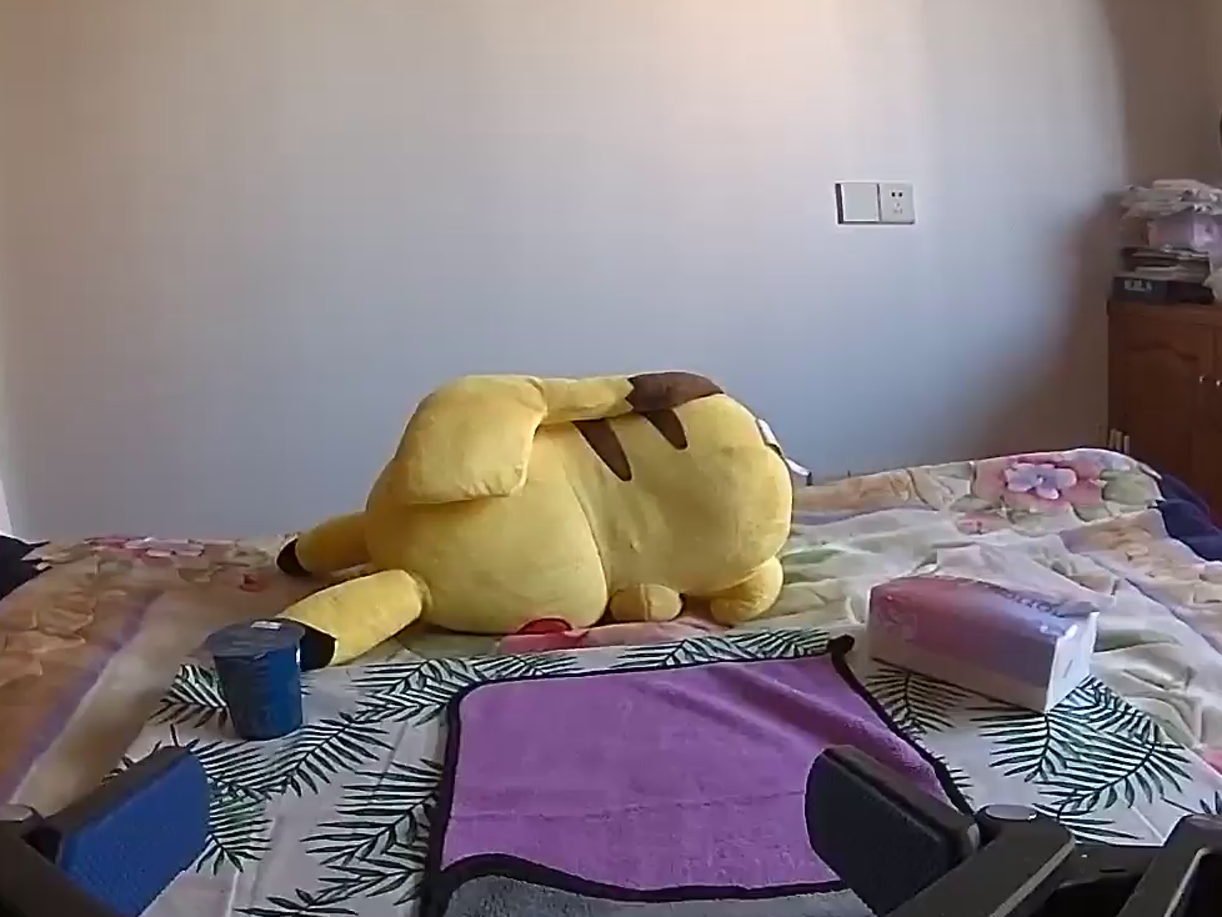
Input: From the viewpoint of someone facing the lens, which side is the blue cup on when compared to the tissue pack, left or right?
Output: right
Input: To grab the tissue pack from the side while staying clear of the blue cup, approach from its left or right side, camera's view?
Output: right
